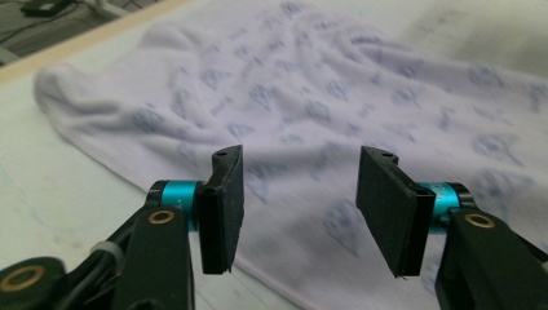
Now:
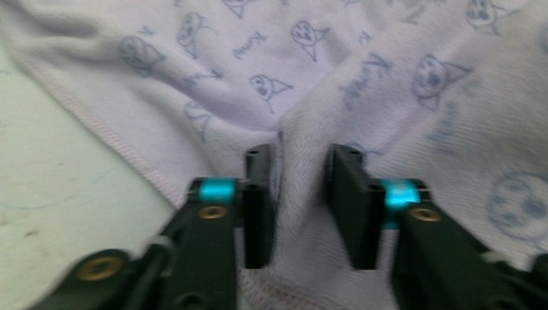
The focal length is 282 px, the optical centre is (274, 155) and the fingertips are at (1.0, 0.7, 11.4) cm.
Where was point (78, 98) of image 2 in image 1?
[105, 154]
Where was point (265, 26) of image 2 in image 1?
[232, 93]
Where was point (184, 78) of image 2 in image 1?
[178, 129]
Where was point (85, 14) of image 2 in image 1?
[110, 99]
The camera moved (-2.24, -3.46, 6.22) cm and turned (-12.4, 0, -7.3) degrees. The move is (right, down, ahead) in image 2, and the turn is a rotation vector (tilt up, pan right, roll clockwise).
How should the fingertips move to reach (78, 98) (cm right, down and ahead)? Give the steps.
In image 1: (105, 154)
Lens distortion: small
Corrected for the turn = (105, 154) rotated by (12.4, 0, 7.3) degrees = (105, 70)
Shift in y = 70 − 98 = -28 px
Pixels from centre = 70 − 155 = -85 px
Depth = (focal length × move down − pixels from centre × move ahead) / shift = (282 × (-3.46) − (-85) × 6.22) / (-28) = (-975.72 − (-528.7)) / (-28) = -447.02 / (-28) = 16.0 cm
Right of the camera ≈ -11.3 cm
Down from the camera ≈ -3.2 cm
Offset = (right, down, depth) − fingertips = (-11.3, -3.2, 16.0) − (1.0, 0.7, 11.4) = (-12.3, -3.9, 4.6) cm
Between the fingers? no
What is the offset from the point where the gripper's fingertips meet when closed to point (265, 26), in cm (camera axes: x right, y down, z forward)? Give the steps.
In image 1: (232, 93)
Lens distortion: small
Corrected for the turn = (232, 93) rotated by (12.4, 0, 7.3) degrees = (242, 19)
Shift in x = 242 − 265 = -23 px
Pixels from centre = 242 − 274 = -32 px
Depth = (focal length × move right − pixels from centre × move ahead) / shift = (282 × (-2.24) − (-32) × 6.22) / (-23) = (-631.68 − (-199.04)) / (-23) = -432.64 / (-23) = 18.8 cm
Right of the camera = (x − centre x) × depth / focal length = (265 − 274) × 18.8 / 282 = -0.6 cm
Down from the camera = (y − centre y) × depth / focal length = (26 − 155) × 18.8 / 282 = -8.6 cm
Offset = (right, down, depth) − fingertips = (-0.6, -8.6, 18.8) − (1.0, 0.7, 11.4) = (-1.6, -9.3, 7.4) cm
Between the fingers? no
